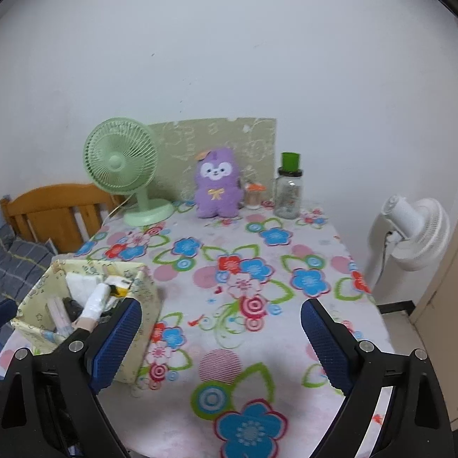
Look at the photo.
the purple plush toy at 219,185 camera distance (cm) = 60.2
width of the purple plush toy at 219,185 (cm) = 12.9
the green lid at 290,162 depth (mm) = 530
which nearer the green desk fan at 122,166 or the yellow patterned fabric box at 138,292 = yellow patterned fabric box
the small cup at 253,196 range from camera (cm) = 64.5
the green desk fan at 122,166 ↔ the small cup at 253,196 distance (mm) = 386
